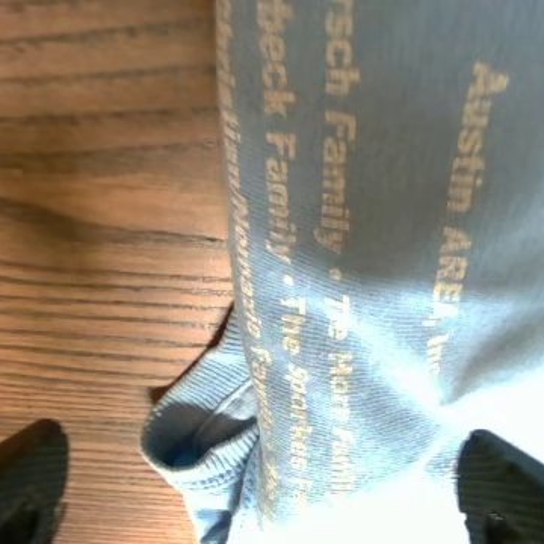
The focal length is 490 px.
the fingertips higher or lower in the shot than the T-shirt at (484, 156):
lower
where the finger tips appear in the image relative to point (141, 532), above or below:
above
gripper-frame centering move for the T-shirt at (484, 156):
4.2 cm to the right, 5.1 cm up
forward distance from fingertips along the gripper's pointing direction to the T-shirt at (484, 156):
2.2 cm
